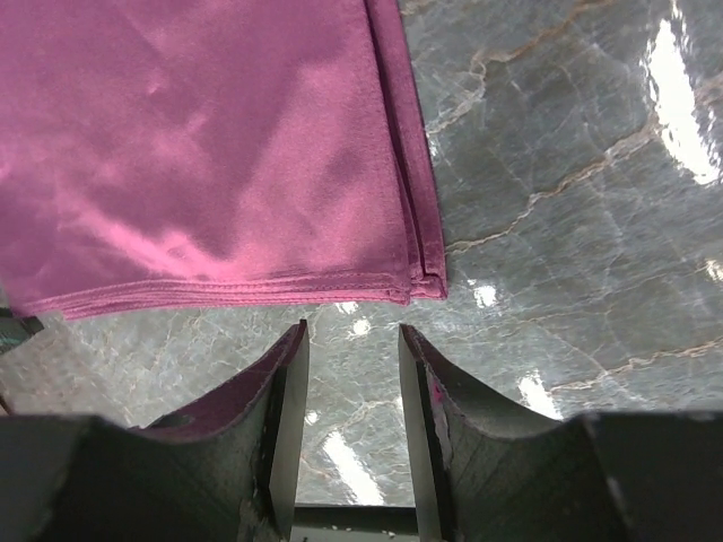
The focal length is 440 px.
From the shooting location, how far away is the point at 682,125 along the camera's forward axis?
112 mm

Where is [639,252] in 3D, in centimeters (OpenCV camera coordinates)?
(8.4, -0.6, 13.1)

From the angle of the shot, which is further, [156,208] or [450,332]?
[156,208]

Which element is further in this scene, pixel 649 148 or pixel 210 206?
pixel 210 206

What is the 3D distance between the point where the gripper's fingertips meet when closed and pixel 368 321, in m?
0.038

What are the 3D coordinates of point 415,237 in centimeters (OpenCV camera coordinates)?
(2.0, -1.2, 15.5)

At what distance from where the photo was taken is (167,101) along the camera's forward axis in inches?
6.75

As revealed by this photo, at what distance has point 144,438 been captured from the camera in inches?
1.61

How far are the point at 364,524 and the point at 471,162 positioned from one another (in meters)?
0.231

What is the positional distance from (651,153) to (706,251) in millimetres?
33

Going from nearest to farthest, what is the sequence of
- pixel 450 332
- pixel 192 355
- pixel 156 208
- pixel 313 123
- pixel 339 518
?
1. pixel 313 123
2. pixel 450 332
3. pixel 156 208
4. pixel 192 355
5. pixel 339 518

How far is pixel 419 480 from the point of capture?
100 millimetres

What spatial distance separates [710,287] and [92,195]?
9.94 inches

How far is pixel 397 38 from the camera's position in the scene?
129mm

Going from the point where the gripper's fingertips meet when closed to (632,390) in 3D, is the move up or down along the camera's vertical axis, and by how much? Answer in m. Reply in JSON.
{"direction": "down", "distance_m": 0.021}

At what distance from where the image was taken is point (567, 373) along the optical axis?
6.33 inches

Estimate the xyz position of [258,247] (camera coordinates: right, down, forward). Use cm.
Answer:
(-4.2, -1.0, 18.5)

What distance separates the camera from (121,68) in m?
0.172

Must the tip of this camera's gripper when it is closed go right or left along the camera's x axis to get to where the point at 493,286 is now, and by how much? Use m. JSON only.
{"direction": "right", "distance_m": 0.049}

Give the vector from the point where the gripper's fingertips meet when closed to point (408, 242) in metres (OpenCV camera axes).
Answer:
(0.019, -0.031, 0.007)

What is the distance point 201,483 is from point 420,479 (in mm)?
61

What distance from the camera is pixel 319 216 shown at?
16.6 cm

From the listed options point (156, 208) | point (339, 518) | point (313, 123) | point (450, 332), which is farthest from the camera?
point (339, 518)

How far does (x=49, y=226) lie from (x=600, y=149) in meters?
0.261

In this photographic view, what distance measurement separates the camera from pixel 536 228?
5.51 inches

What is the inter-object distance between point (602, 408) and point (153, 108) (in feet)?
0.684
